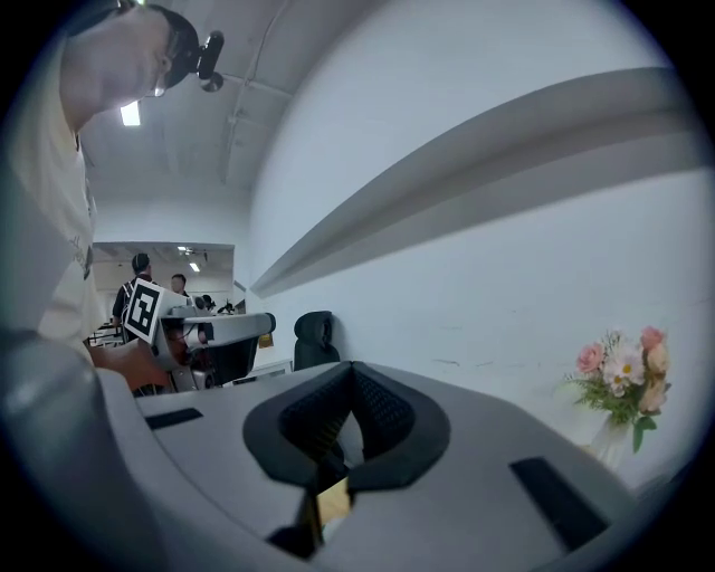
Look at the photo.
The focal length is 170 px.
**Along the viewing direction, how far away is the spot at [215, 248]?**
2.101 meters

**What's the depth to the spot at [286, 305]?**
1.355 meters

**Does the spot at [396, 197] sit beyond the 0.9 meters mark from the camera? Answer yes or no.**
no

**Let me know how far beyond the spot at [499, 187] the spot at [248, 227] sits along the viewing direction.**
2.005 meters

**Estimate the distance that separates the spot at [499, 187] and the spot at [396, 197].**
0.290 meters

